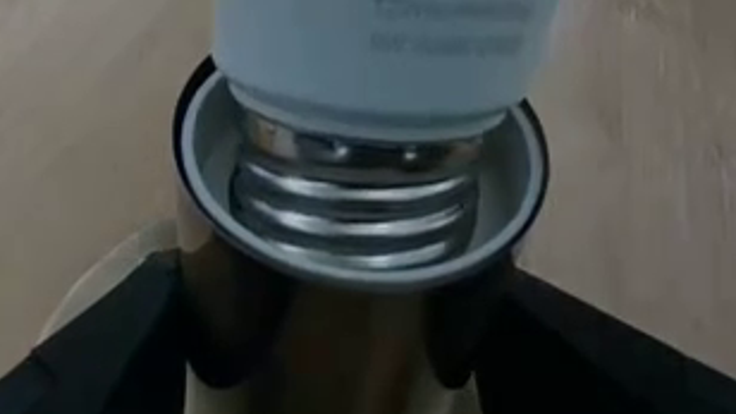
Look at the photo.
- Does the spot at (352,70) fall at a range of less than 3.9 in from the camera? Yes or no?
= Yes.
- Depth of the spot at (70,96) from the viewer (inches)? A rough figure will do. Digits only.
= 8
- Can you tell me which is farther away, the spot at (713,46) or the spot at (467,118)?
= spot at (713,46)
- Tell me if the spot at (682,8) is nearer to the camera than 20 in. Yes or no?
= Yes.
